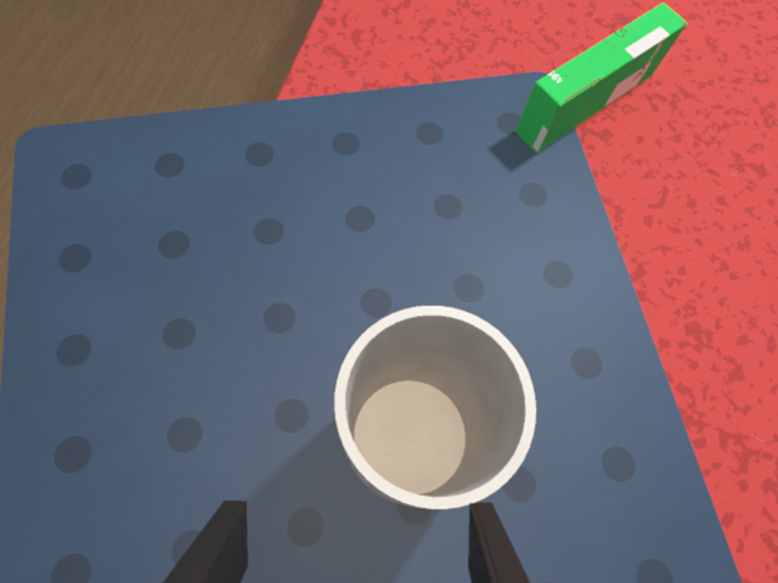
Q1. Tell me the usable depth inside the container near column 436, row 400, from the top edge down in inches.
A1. ~4.3 inches

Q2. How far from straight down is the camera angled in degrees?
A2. ~21 degrees

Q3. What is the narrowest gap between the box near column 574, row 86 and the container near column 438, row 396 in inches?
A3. ~6.9 inches

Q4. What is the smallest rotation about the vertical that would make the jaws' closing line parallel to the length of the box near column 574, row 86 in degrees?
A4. ~38 degrees

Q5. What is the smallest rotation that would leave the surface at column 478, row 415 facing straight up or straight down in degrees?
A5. ~88 degrees

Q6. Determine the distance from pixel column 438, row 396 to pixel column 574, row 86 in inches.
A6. ~8.2 inches

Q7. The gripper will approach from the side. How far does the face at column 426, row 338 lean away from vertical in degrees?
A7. ~1 degree

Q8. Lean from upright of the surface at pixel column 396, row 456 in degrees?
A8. ~90 degrees

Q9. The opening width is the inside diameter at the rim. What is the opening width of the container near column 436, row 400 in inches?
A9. ~2.7 inches

